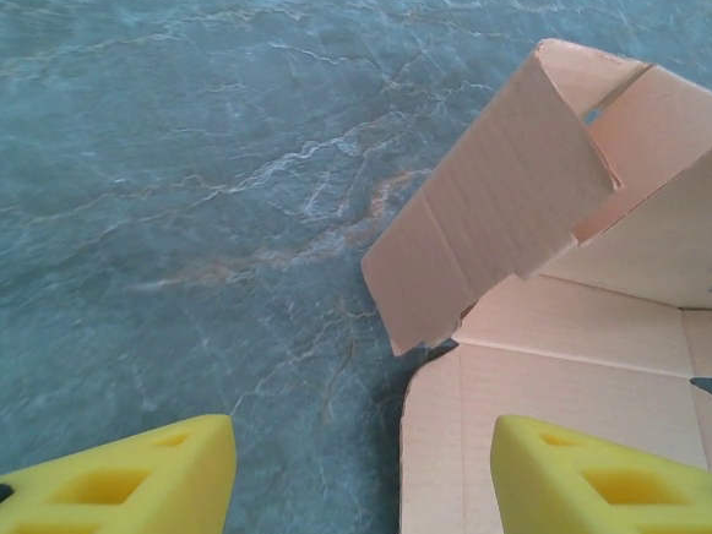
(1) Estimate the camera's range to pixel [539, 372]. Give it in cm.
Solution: ~20.4 centimeters.
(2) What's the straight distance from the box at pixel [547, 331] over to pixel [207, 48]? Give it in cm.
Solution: ~18.6 centimeters.
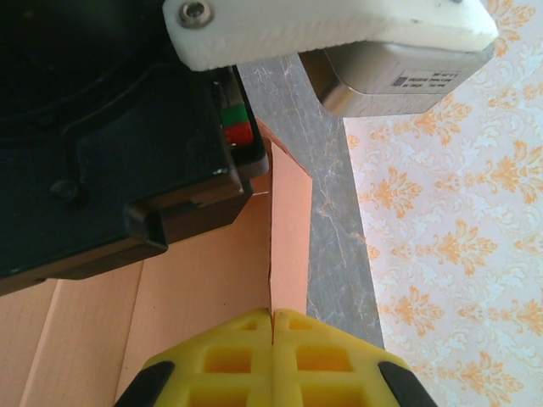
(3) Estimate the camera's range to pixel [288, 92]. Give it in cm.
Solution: ~31.3 centimeters.
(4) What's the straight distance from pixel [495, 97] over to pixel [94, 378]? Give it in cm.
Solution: ~38.7 centimeters.
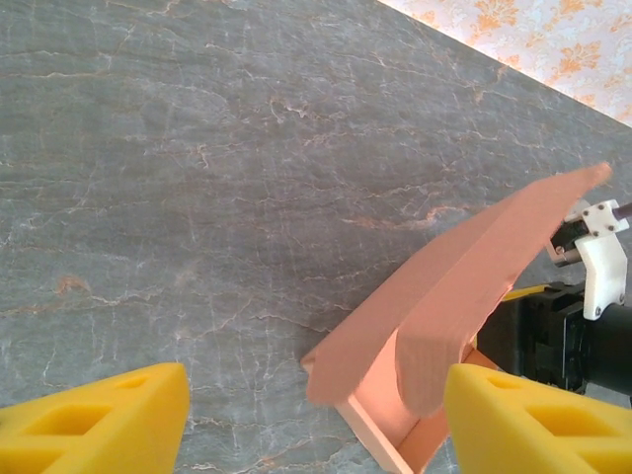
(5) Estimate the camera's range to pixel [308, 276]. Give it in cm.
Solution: ~32.4 centimeters.
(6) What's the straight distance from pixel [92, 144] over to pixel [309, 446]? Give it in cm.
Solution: ~28.1 centimeters.
